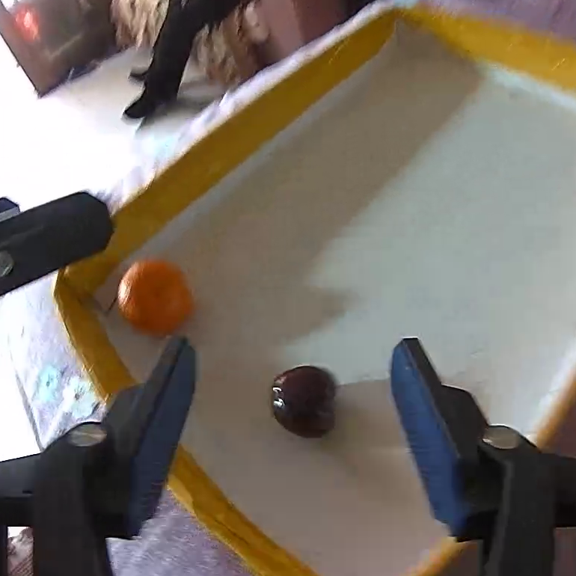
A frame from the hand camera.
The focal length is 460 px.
To move the view from the orange @ (156, 286) over to the dark plum, should the frame pan left or right?
right

Swinging the camera left or right would put the orange @ (156, 286) farther from the centre of view. Which is it?
right

With scissors working down from the picture's top, which of the orange @ (156, 286) or the dark plum do they reach first?
the orange

